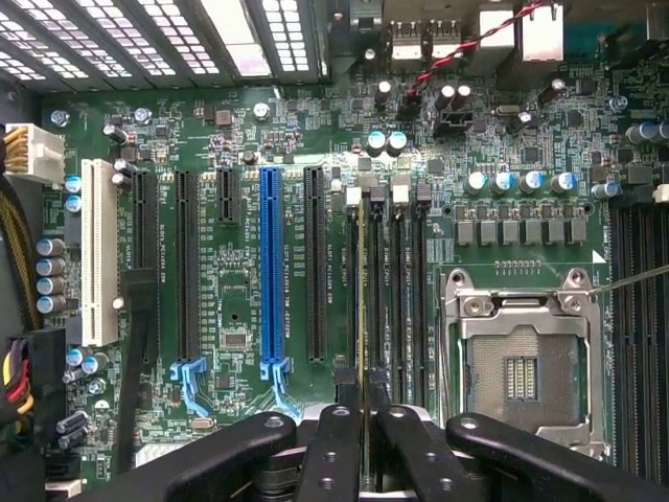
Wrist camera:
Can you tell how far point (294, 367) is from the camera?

~199 millimeters.

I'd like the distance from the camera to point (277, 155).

~202 millimeters.

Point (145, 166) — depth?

~203 millimeters.

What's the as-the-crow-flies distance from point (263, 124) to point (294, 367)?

~119 millimeters.

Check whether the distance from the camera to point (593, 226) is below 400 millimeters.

Yes.

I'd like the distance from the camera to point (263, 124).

~202 millimeters.

